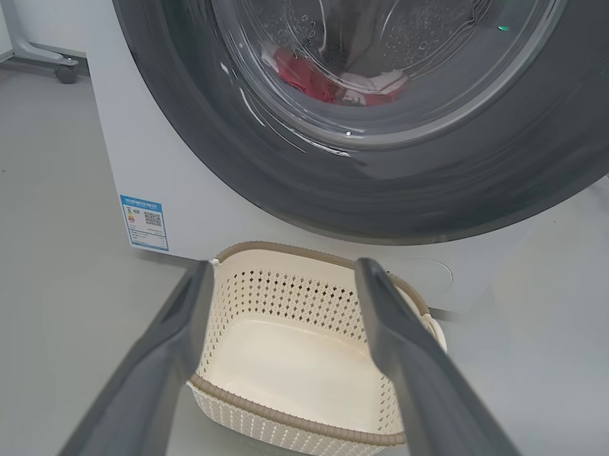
From where the picture was taken, the washing machine door at 471,162 is about 14.9 inches away.
Of the two, the clothes at 315,82 and point 35,286, the one nearest the camera is the clothes at 315,82.
Of the pair the small blue sticker at 145,222 and point 560,131, the one farther out is the small blue sticker at 145,222.
As far as I can tell, the basket at 293,295 is 21.0 inches from the camera.
Taking depth into account, the washing machine door at 471,162 and point 35,286 are 24.6 inches apart.
Relative to the camera, point 220,429 sits at a depth of 17.2 inches.
The distance separating the clothes at 315,82 and the small blue sticker at 145,222 is roughly 12.8 inches.
